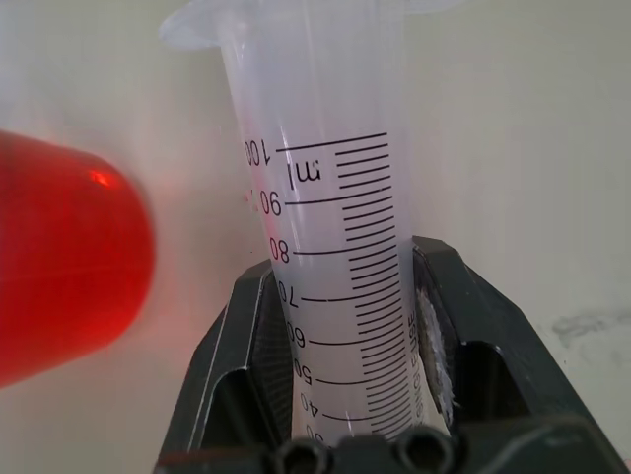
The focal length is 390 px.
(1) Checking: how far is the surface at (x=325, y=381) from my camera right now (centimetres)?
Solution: 8.2
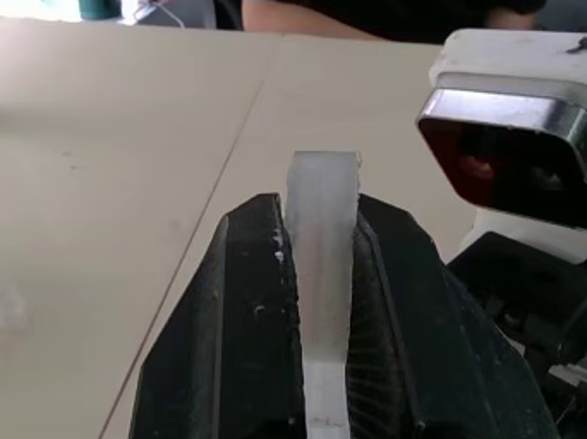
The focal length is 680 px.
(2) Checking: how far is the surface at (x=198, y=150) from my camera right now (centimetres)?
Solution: 55.8
